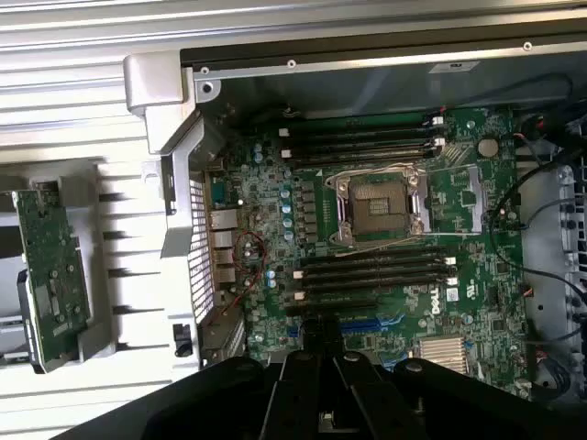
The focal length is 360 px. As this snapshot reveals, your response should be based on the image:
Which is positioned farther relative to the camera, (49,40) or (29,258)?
(49,40)

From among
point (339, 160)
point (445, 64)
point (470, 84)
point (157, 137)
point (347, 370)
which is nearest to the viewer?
point (347, 370)

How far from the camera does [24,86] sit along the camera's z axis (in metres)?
0.371

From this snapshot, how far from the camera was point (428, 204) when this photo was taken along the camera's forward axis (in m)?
0.349

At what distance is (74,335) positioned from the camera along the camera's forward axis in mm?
337

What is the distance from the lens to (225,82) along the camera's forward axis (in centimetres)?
21.3

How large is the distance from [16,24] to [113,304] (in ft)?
1.010

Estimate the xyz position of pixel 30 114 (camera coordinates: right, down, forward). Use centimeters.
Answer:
(-27.3, -11.5, 37.1)

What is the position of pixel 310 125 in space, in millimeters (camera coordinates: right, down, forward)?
(17, -97, 353)

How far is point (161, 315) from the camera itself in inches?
14.85

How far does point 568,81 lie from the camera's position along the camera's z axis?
0.929ft

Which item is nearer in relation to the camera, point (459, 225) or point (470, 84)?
point (470, 84)

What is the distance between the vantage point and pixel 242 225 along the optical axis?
1.176 ft

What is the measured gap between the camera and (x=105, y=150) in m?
0.370

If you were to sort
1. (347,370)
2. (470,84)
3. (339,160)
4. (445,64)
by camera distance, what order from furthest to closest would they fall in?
(339,160) → (470,84) → (445,64) → (347,370)

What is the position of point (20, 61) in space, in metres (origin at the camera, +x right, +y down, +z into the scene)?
(-0.283, -0.169, 0.371)

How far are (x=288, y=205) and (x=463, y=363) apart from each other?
0.235 meters

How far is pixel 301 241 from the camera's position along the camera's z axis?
359 millimetres

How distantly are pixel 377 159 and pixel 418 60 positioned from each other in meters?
0.152

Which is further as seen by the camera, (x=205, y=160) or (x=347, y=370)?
(x=205, y=160)

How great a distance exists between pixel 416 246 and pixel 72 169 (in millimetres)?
358

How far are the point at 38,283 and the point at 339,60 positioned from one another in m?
0.297

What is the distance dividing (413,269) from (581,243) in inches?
6.44
